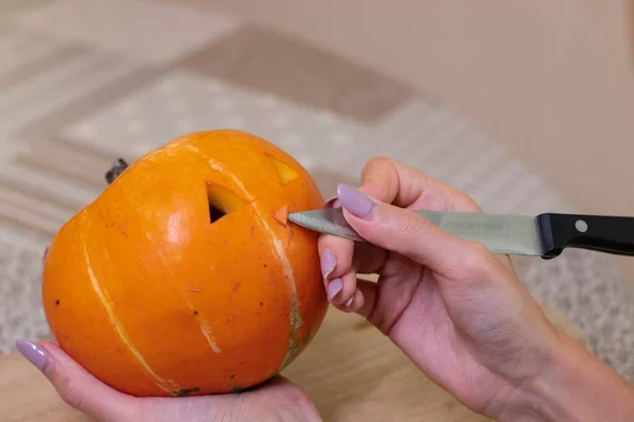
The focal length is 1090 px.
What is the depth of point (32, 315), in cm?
65.5
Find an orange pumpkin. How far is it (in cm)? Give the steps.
Location: (190, 269)
Edges: (68, 351), (315, 187)
Apparent size = √((315 − 68)² + (351 − 187)²) = 296 px
Real size ≈ 13.3 cm
Depth = focal length × real size / apparent size = 1090 × 13.3 / 296 = 49.0 cm
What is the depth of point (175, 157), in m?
0.500
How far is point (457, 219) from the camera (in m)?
0.520
